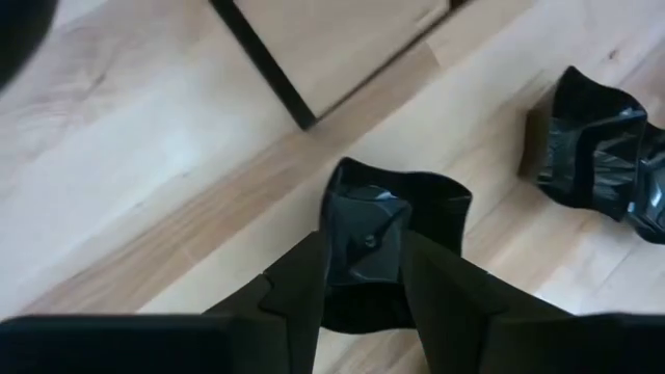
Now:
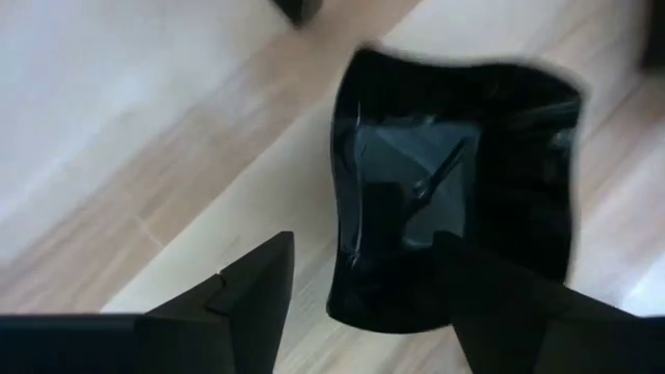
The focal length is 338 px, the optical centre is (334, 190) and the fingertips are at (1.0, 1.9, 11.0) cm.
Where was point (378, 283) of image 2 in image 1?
[340, 300]
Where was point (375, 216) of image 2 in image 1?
[341, 258]
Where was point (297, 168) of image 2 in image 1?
[291, 219]
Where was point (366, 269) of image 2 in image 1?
[330, 293]
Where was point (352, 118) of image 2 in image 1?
[332, 192]
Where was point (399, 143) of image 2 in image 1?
[360, 210]
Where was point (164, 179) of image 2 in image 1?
[202, 218]
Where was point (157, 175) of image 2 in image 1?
[197, 216]
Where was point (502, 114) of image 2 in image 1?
[425, 200]
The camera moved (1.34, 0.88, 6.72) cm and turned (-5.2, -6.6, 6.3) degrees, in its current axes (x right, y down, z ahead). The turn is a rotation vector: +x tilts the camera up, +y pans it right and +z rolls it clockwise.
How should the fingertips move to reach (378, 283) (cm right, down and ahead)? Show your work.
Same point in image 1: (340, 300)
Lens distortion: small
Without the rotation = (340, 300) rotated by (5.2, 6.6, -6.3) degrees = (389, 265)
Shift in y = 265 − 283 = -18 px
Pixels from centre = 265 − 190 = 75 px
Depth = (focal length × move down − pixels from centre × move ahead) / shift = (338 × 0.88 − 75 × 6.72) / (-18) = (297.44 − 504) / (-18) = -206.56 / (-18) = 11.5 cm
Right of the camera = (x − centre x) × depth / focal length = (378 − 334) × 11.5 / 338 = 1.5 cm
Down from the camera = (y − centre y) × depth / focal length = (283 − 190) × 11.5 / 338 = 3.2 cm
Offset = (right, down, depth) − fingertips = (1.5, 3.2, 11.5) − (1.0, 1.9, 11.0) = (0.5, 1.3, 0.5) cm
Between the fingers? maybe
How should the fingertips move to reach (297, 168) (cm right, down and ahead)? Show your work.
Same point in image 1: (291, 219)
Lens distortion: small
Without the rotation = (291, 219) rotated by (5.2, 6.6, -6.3) degrees = (332, 191)
Shift in x = 332 − 297 = 35 px
Pixels from centre = 332 − 334 = -2 px
Depth = (focal length × move right − pixels from centre × move ahead) / shift = (338 × 1.34 − (-2) × 6.72) / 35 = (452.92 − (-13.44)) / 35 = 466.36 / 35 = 13.3 cm
Right of the camera = (x − centre x) × depth / focal length = (297 − 334) × 13.3 / 338 = -1.5 cm
Down from the camera = (y − centre y) × depth / focal length = (168 − 190) × 13.3 / 338 = -0.9 cm
Offset = (right, down, depth) − fingertips = (-1.5, -0.9, 13.3) − (1.0, 1.9, 11.0) = (-2.5, -2.8, 2.3) cm
Between the fingers? no
